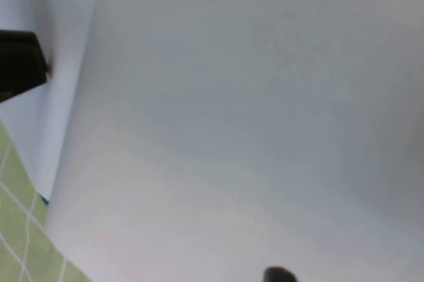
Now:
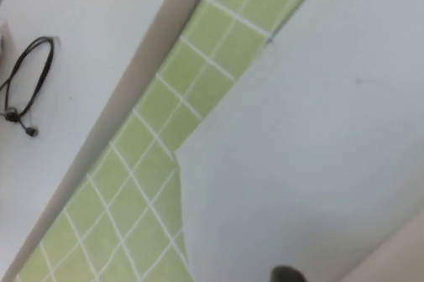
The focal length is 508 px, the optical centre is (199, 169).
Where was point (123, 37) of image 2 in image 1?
out of view
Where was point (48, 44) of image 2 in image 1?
out of view
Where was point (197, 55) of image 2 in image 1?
out of view
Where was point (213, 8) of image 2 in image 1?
out of view
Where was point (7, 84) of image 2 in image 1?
out of view
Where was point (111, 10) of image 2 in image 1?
out of view
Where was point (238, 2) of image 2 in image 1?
out of view
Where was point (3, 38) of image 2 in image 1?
out of view
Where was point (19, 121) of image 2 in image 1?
out of view
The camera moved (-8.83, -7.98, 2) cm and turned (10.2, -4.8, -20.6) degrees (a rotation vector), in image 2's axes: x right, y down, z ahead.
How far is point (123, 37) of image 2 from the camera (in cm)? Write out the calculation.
Match in image 1: out of view, so can't triangulate
Depth ≈ 56.4 cm
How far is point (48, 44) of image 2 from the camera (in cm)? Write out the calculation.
Match in image 1: out of view, so can't triangulate
Depth ≈ 73.2 cm
